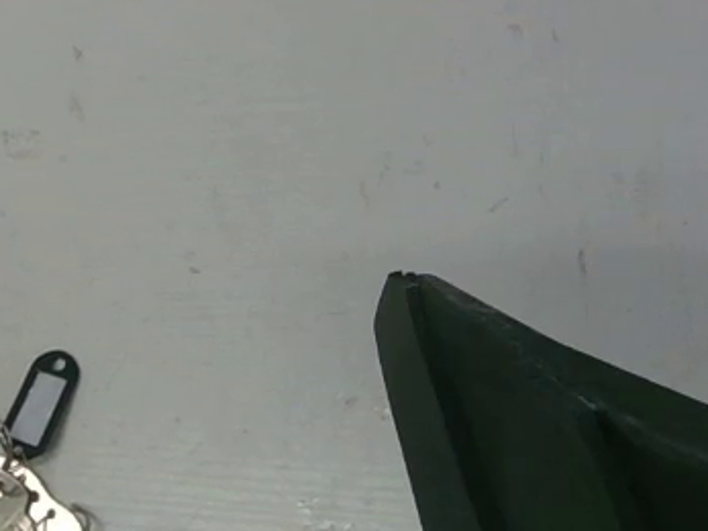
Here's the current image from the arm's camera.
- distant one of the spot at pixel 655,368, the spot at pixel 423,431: spot at pixel 655,368
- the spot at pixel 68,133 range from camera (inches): 16.3
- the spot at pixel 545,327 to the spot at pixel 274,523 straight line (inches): 4.9
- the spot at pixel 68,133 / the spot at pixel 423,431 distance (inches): 12.8
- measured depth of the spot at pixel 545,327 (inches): 13.9
